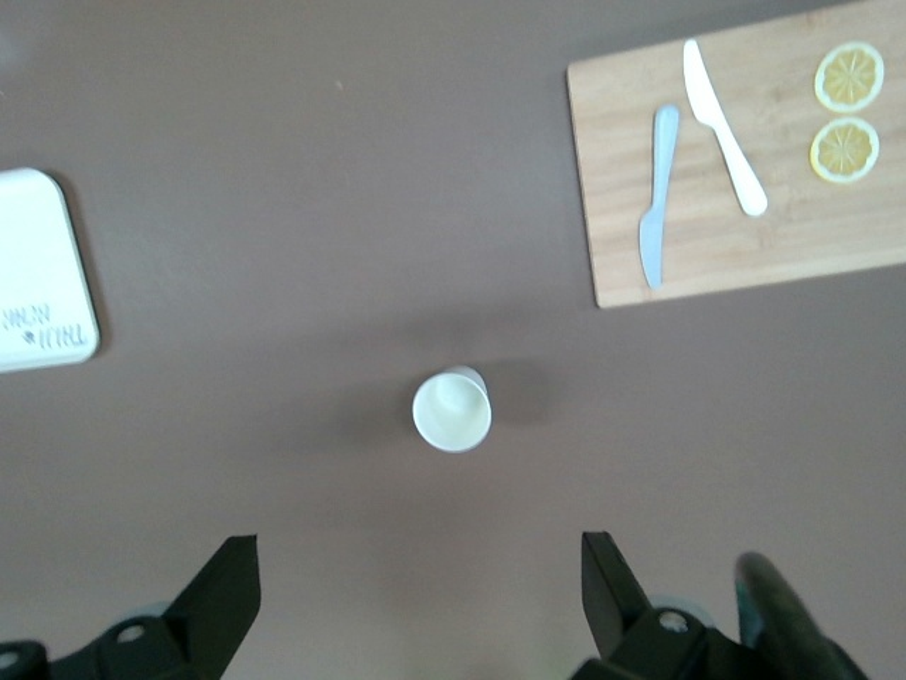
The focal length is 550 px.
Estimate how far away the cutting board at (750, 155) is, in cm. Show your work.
Real span ≈ 24.1 cm
Endpoints: (732, 30), (770, 282)
Apparent span = √((770 − 732)² + (282 − 30)²) = 255 px
Depth = focal length × real span / apparent span = 550 × 24.1 / 255 = 52.0 cm
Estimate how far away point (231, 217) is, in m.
0.602
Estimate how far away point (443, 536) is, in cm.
64.6
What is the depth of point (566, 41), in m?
0.533
